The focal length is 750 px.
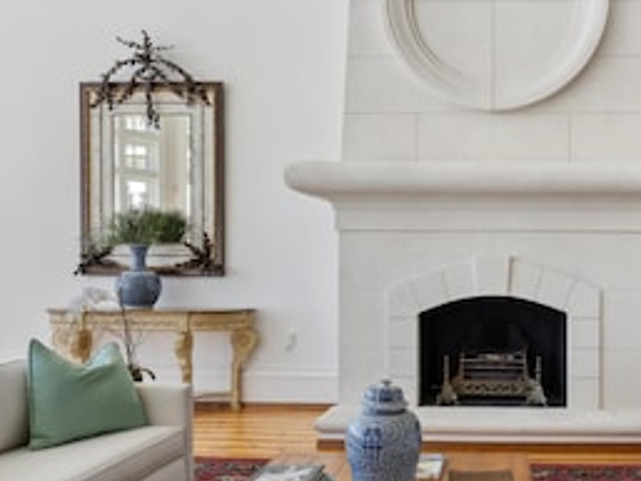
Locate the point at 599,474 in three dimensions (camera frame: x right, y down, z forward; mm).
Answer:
(1423, 1200, 3600)

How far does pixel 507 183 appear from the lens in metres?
4.49

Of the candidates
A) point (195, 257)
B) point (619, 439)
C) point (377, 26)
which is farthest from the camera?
point (195, 257)

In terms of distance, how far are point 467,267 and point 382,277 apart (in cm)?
55

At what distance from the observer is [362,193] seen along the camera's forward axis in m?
4.80

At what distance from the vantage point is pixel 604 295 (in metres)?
4.55

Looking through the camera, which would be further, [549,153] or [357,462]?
[549,153]

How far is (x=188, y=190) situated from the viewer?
19.6 ft

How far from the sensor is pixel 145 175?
6083mm

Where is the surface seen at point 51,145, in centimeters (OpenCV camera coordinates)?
(-194, -70, 629)

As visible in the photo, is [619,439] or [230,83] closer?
[619,439]

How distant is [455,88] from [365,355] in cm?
181

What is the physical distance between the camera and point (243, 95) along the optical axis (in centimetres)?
593

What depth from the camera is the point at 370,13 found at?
4974 millimetres

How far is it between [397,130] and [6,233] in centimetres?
321

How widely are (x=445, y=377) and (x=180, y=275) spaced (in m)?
2.17

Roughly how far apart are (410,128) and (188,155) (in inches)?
74.5

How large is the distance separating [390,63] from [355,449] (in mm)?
3268

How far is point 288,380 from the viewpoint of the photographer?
5758mm

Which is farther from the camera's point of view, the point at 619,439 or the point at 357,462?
the point at 619,439

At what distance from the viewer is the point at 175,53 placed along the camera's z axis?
608 cm

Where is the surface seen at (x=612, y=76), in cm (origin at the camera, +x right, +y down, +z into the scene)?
(187, -106, 461)

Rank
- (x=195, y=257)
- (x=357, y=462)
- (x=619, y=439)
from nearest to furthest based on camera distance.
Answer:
(x=357, y=462)
(x=619, y=439)
(x=195, y=257)
